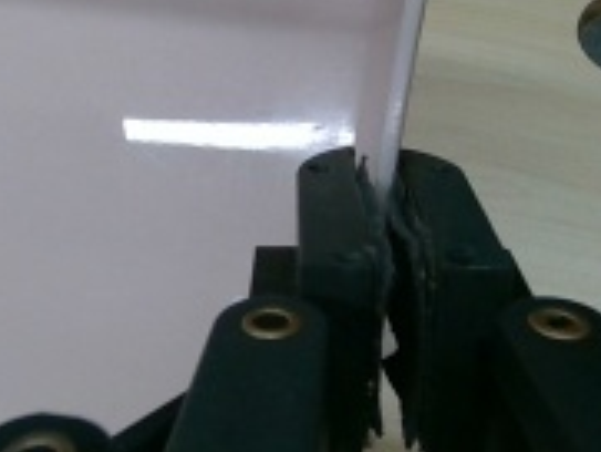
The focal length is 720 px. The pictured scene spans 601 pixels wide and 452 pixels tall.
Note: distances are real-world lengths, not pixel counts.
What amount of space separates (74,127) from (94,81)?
0.48 inches

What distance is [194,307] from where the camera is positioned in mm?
166

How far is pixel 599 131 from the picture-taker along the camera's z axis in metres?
0.281

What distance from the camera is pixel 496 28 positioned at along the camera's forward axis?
31.1cm

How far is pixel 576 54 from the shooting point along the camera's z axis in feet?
0.974

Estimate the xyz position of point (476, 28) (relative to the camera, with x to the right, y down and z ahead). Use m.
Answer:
(0.078, -0.088, 0.313)

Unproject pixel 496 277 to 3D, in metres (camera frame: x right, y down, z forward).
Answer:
(0.020, 0.005, 0.075)

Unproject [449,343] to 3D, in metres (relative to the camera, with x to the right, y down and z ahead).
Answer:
(0.016, 0.012, 0.077)

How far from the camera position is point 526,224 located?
0.273 metres

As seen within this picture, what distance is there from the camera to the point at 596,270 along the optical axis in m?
0.260

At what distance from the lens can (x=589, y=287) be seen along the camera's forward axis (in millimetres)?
258

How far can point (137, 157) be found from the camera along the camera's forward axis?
0.547ft

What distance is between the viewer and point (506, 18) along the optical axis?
312 mm
